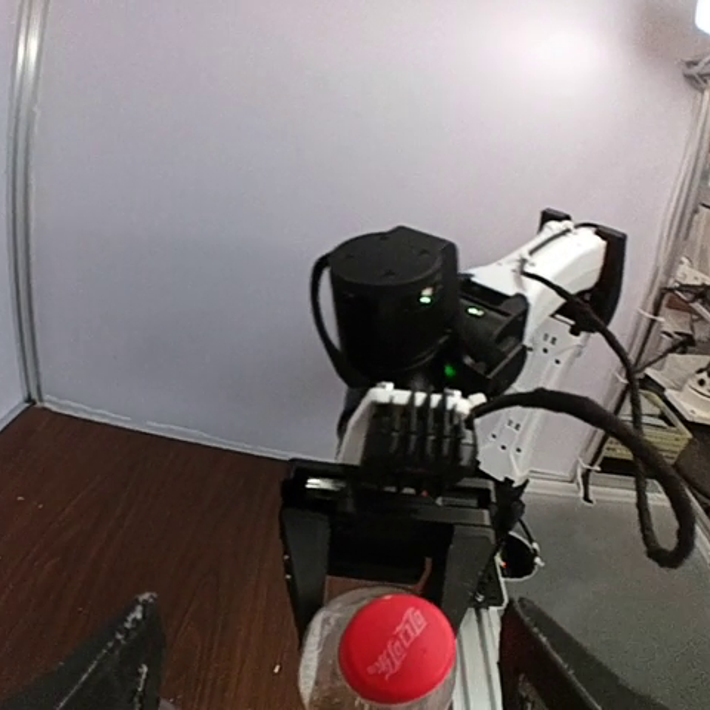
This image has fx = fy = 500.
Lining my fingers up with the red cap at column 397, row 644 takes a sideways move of 0.017m to the right.
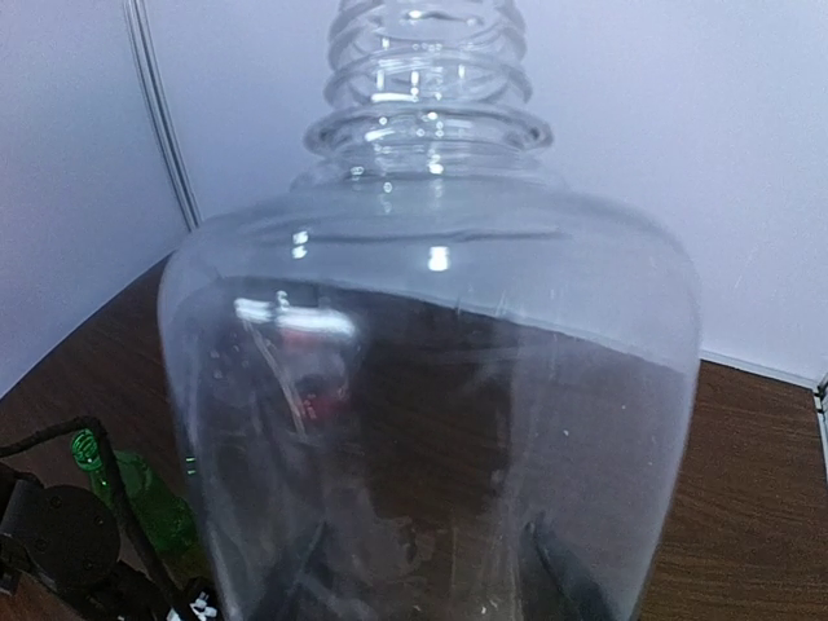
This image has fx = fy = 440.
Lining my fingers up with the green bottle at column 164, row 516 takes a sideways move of 0.224m to the left.
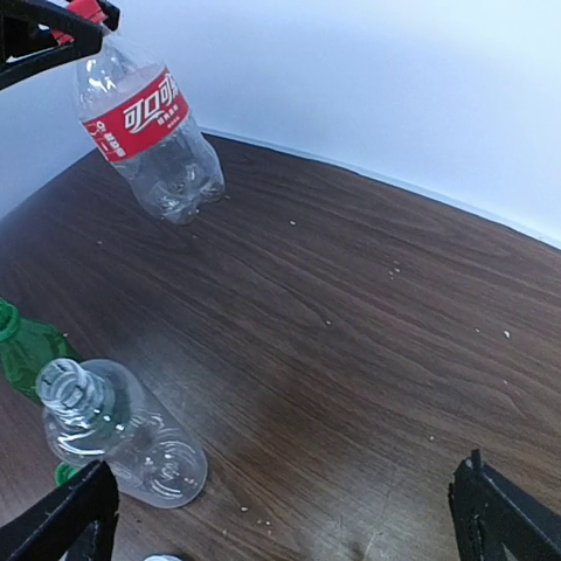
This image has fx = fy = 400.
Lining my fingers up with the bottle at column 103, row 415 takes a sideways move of 0.091m to the left.
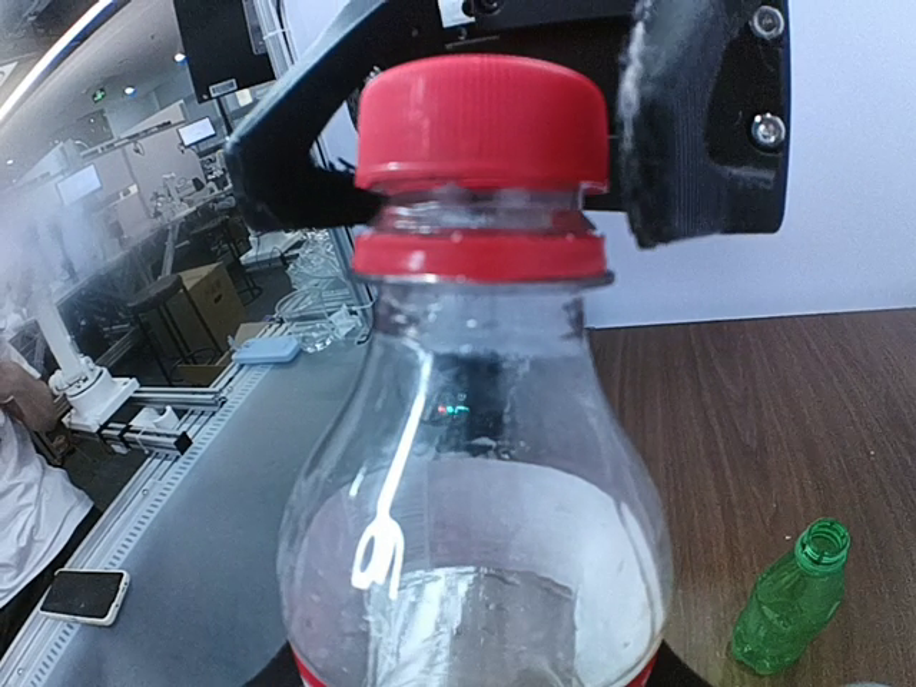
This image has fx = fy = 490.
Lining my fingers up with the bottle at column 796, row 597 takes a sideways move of 0.188m to the right.
